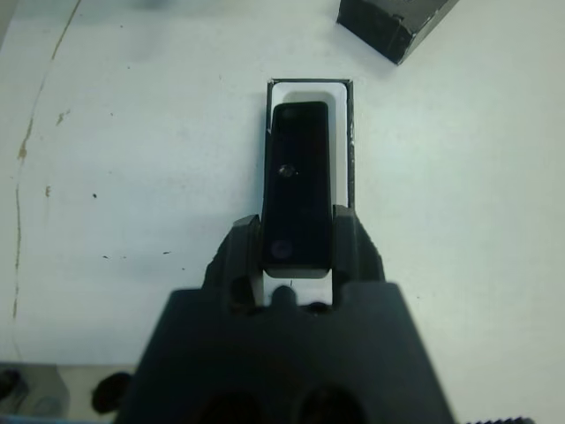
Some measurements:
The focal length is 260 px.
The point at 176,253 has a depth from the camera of 6.2 in.
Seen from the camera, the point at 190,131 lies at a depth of 6.6 in.
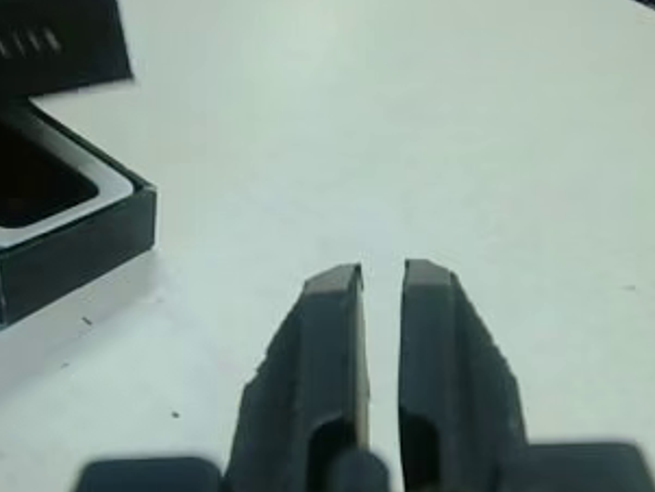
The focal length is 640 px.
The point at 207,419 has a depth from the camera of 6.1 in.
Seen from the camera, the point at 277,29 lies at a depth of 13.3 in.
